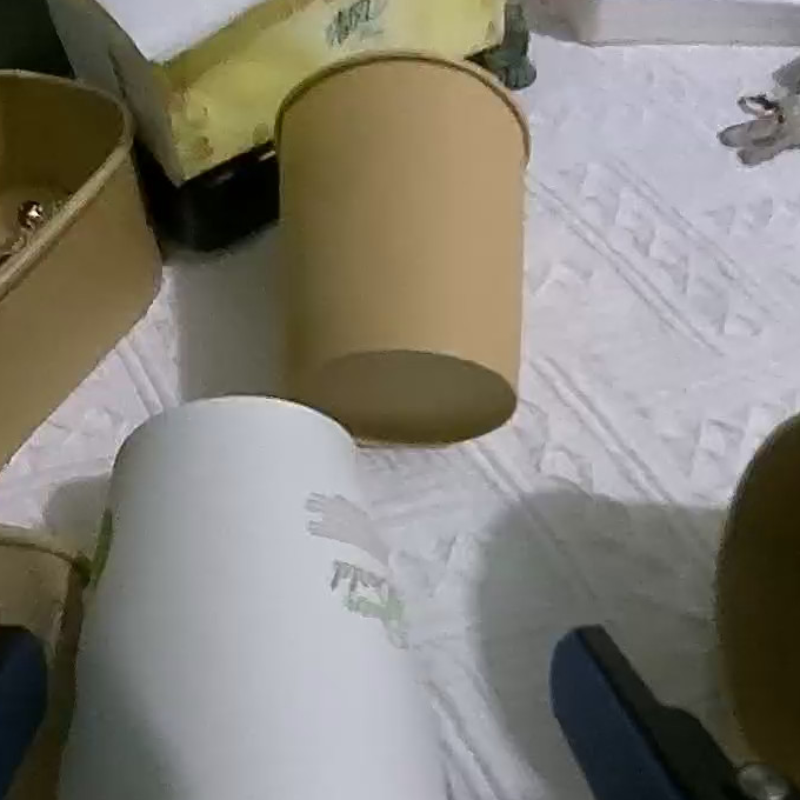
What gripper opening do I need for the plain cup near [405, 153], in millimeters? 55
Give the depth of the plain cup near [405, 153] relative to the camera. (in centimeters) 15.1
